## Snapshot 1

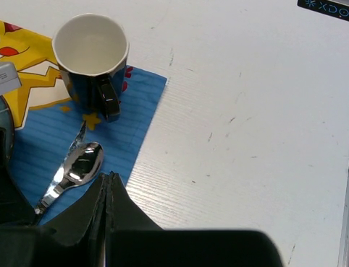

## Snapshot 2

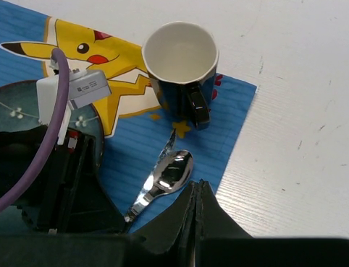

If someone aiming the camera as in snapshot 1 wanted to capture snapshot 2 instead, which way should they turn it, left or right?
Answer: left
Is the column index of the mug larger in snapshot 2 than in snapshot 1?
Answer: yes
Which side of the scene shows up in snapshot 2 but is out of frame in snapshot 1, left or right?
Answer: left
